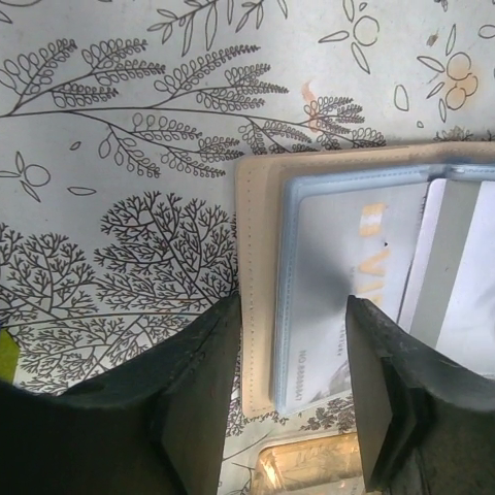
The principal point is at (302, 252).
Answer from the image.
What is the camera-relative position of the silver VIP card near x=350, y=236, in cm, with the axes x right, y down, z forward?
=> (1.5, -0.5, 14.3)
